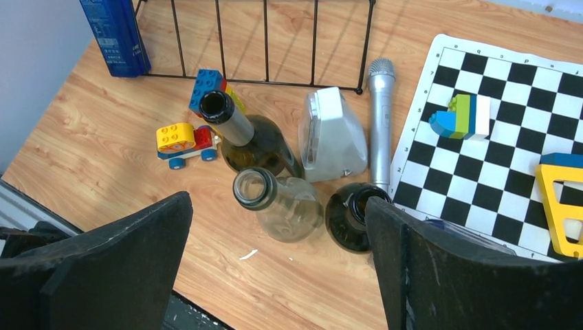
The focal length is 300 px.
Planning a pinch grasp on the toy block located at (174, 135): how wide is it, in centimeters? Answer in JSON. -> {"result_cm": 6.1}
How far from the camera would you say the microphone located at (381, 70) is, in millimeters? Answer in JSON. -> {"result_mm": 484}
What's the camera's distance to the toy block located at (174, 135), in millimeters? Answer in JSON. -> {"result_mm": 472}
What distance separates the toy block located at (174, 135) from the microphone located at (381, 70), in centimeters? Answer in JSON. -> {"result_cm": 35.3}
